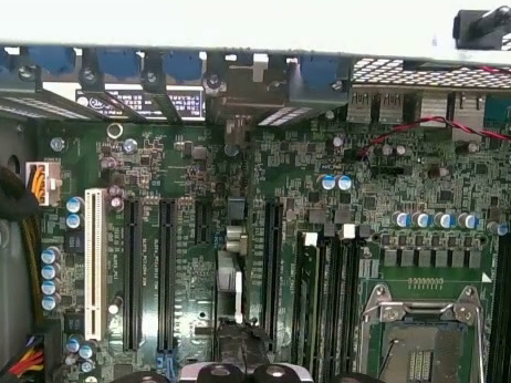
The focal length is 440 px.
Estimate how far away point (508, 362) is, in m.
0.268
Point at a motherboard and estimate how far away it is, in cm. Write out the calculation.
Pixel: (322, 236)
Endpoints: (43, 244), (502, 265)
Span in the image = sqrt((502 - 43)**2 + (265 - 244)**2) = 459 px
True span ~ 27.5 cm
Depth = focal length * true span / span in the image = 440 * 27.5 / 459 = 26.4 cm
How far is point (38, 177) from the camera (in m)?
0.225
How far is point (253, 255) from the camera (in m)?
0.257
